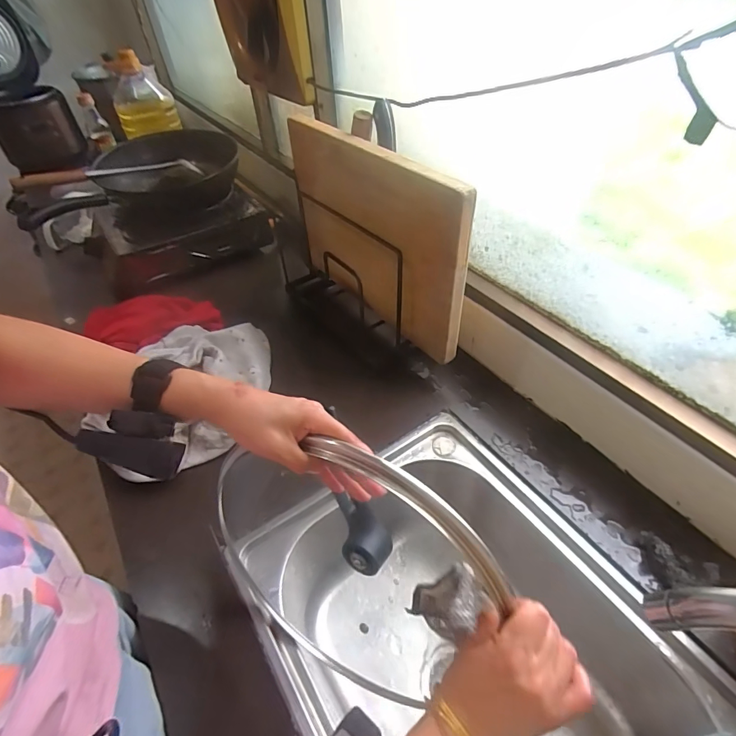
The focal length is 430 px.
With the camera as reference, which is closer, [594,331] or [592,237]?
[594,331]

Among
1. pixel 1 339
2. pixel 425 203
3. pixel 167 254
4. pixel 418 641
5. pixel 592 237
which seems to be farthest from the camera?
pixel 167 254

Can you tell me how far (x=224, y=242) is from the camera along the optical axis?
93.6cm

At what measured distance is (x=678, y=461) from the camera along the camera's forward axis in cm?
52.0

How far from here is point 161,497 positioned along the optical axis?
0.592 m

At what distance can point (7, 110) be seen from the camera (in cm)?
134.1

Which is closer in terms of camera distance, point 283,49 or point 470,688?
point 470,688

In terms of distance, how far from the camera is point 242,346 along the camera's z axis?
29.03 inches

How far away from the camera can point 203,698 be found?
435 millimetres

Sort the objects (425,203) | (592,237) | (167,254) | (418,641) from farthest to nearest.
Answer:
(167,254)
(592,237)
(418,641)
(425,203)

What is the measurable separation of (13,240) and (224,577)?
2070mm

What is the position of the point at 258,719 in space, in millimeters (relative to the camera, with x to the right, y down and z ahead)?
(-107, 344, 418)

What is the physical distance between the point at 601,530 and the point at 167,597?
53.9 centimetres

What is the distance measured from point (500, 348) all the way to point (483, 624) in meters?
0.477

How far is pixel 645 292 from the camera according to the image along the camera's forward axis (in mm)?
731

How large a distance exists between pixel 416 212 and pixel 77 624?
53.2 cm

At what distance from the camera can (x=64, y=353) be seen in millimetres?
339

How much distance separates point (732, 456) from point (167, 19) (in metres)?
1.913

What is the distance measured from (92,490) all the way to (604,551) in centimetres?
66.2

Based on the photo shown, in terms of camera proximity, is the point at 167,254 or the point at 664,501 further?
the point at 167,254

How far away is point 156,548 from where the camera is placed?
54.7 centimetres

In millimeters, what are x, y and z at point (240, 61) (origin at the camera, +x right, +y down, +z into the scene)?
(-259, -623, 868)

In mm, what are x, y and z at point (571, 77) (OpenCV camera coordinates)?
(200, -286, 420)
